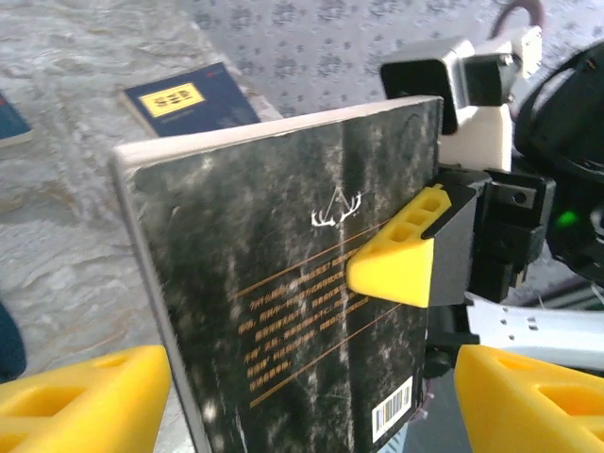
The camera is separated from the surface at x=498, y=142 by 0.173 m.
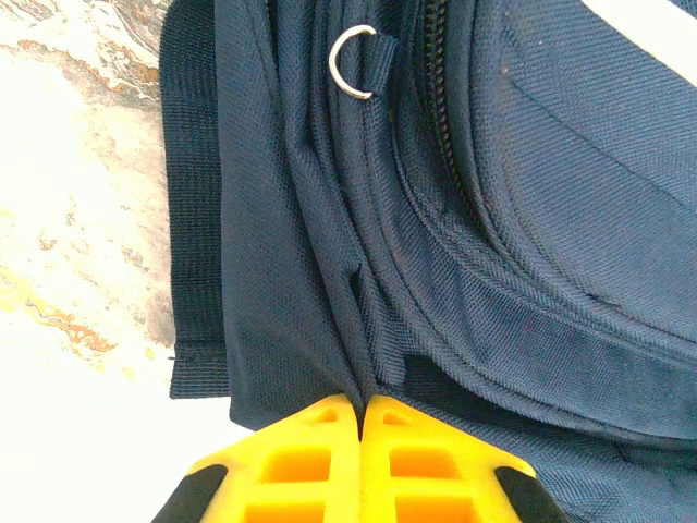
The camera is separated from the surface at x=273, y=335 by 0.106 m.
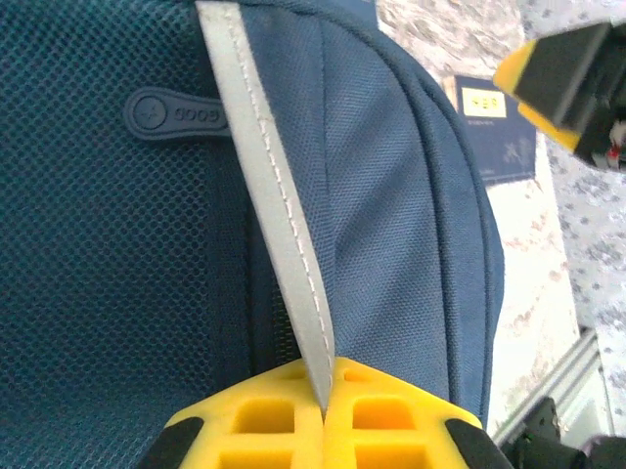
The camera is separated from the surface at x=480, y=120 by 0.480 m.
